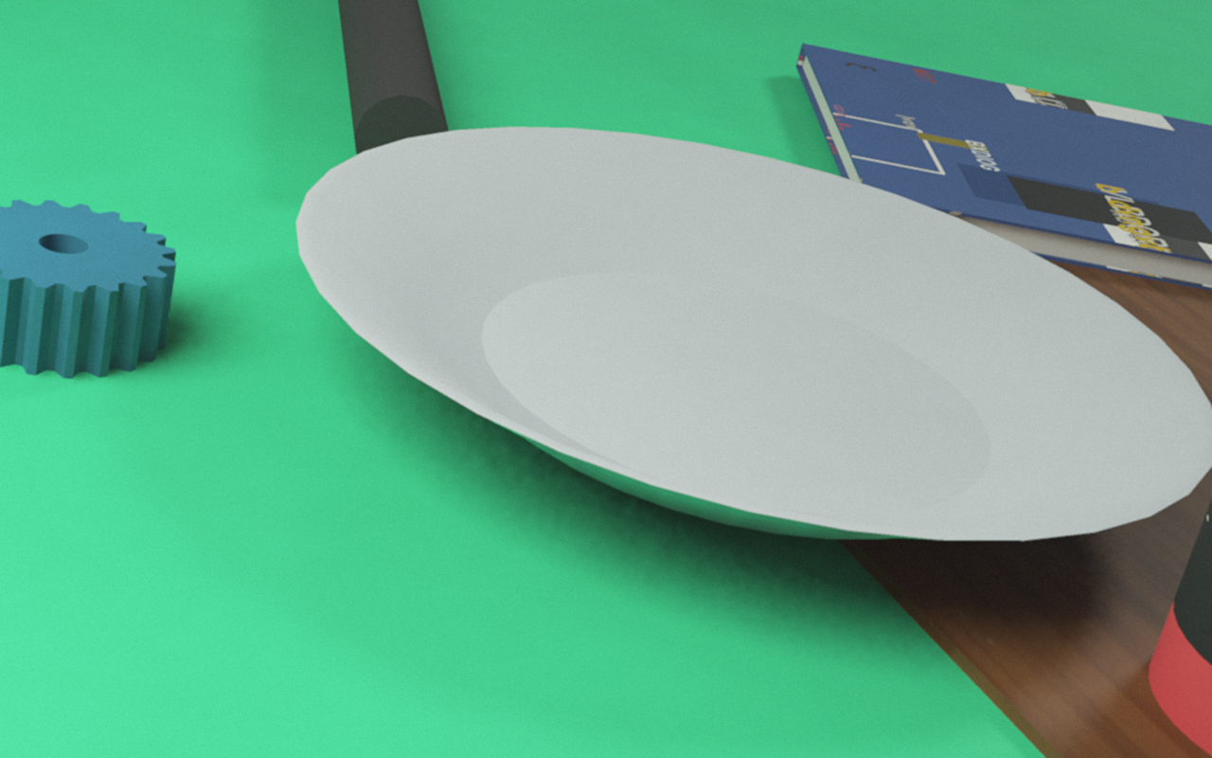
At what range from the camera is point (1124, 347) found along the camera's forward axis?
1.637 ft

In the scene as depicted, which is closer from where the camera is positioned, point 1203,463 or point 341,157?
point 1203,463

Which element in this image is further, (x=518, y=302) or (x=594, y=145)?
(x=594, y=145)

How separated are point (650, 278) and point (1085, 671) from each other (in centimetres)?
16.7

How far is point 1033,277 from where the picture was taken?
52.8cm

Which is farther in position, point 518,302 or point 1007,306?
point 1007,306

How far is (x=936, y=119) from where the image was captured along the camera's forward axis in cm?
68.8

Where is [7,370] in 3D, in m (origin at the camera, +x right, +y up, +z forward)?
(-0.119, 0.002, 0.422)

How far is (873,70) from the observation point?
72.7 cm

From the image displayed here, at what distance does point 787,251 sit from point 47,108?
0.198 meters

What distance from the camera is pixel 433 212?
499 millimetres

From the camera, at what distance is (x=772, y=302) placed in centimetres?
52.5

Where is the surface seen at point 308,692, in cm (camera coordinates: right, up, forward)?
(-4.8, -5.1, 34.5)

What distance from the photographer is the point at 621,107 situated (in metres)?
0.668

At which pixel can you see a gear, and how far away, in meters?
(80, 290), 0.417 meters

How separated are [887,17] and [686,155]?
0.325 meters

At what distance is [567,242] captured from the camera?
0.521 m

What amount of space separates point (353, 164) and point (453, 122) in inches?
5.21
